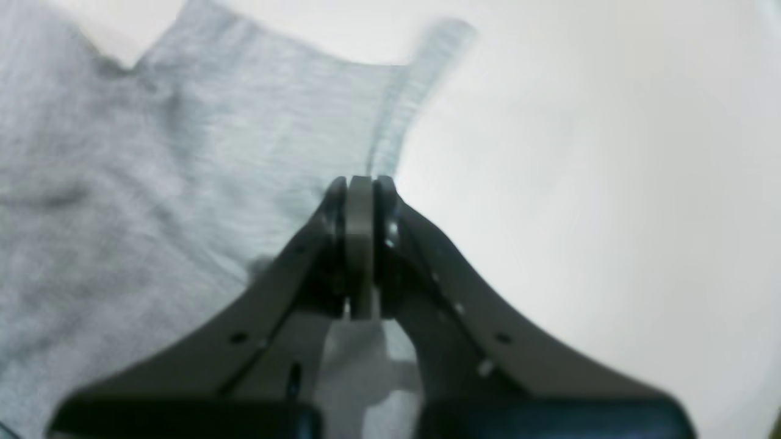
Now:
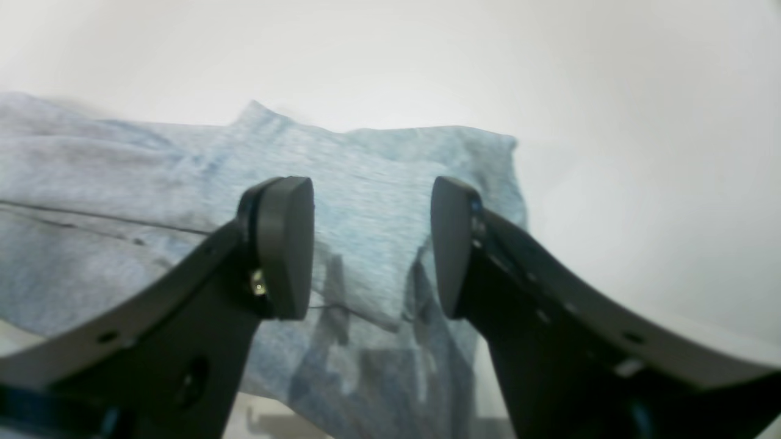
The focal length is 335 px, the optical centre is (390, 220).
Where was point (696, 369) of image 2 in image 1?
on the gripper
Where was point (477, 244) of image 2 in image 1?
on the gripper
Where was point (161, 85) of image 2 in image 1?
out of view
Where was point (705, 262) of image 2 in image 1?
out of view
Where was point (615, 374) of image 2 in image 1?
on the gripper
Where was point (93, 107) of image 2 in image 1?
out of view
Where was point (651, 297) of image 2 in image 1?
out of view
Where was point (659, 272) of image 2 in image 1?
out of view
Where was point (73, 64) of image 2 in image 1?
out of view
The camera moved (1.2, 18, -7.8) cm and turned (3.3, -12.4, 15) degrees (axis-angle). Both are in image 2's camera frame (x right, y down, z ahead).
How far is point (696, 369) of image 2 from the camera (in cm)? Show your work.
In image 1: it moves with the camera, so can't triangulate
Estimated depth ≈ 4.3 cm
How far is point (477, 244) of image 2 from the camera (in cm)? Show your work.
In image 1: it moves with the camera, so can't triangulate
Estimated depth ≈ 8.1 cm
